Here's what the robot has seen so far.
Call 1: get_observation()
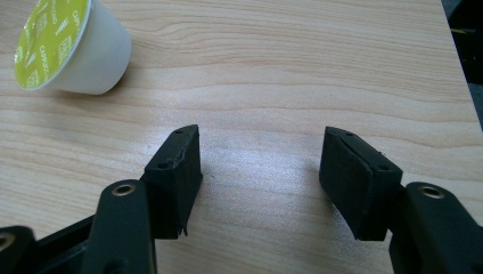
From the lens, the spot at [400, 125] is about 12.3 centimetres away.
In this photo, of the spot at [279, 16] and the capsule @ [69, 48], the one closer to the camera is the capsule @ [69, 48].
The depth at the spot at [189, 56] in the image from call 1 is 14.5 centimetres.
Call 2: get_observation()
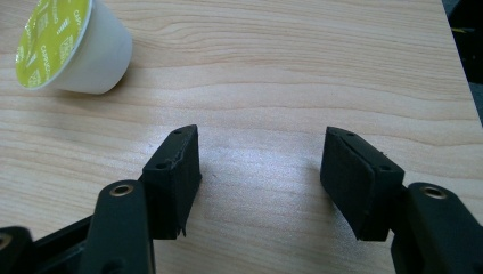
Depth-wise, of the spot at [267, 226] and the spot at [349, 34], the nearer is the spot at [267, 226].
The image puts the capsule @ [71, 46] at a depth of 9.5 centimetres.
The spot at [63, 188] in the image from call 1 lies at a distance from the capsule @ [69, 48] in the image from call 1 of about 5.8 centimetres.
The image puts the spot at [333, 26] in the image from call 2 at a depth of 15.9 centimetres.
